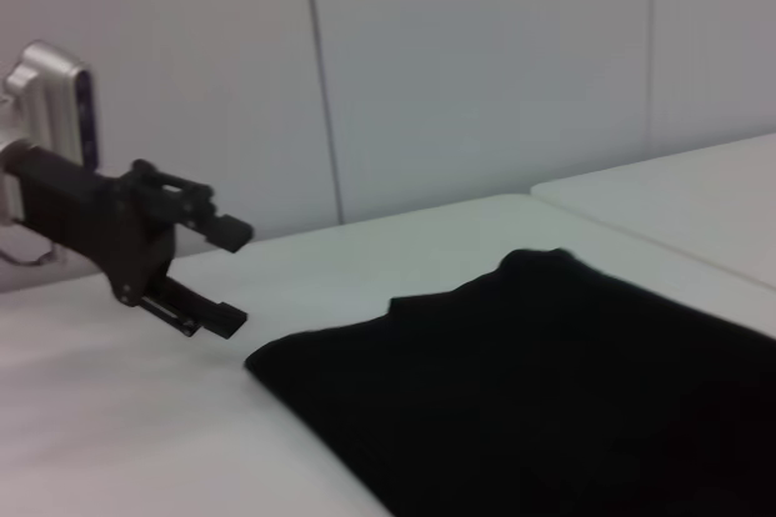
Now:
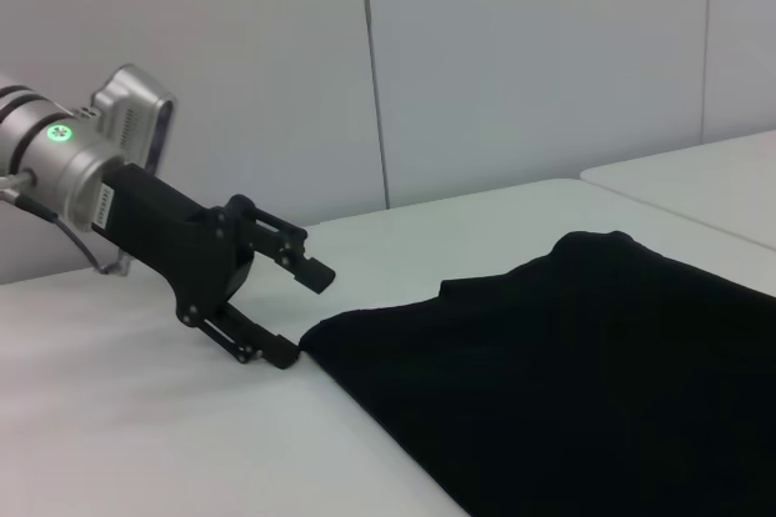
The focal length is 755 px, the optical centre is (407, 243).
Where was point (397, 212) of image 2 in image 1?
[350, 228]
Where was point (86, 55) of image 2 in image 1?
hidden
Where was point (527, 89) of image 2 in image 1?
[479, 106]
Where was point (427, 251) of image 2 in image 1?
[378, 268]
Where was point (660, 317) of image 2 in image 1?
[598, 335]
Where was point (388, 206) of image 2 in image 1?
[341, 222]
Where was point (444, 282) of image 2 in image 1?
[393, 300]
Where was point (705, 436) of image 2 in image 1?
[633, 453]
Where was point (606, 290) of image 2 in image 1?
[548, 307]
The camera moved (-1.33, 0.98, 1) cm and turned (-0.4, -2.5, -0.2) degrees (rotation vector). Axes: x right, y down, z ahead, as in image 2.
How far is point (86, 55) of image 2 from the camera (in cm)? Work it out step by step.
Same point in image 1: hidden, so can't triangulate
Estimated depth ≈ 65.3 cm
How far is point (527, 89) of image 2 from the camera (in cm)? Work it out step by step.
Same point in image 1: (479, 106)
Lens distortion: small
Without the rotation = (479, 106) rotated by (0.4, 2.5, 0.2) degrees = (513, 100)
Parallax in x = 513 - 527 = -14 px
Pixels from centre = 513 - 407 = 106 px
Depth = (focal length * move right - pixels from centre * move ahead) / parallax = (755 * (-1.33) - 106 * 1) / (-14) = (-1004.15 - 106) / (-14) = -1110.15 / (-14) = 79.3 cm
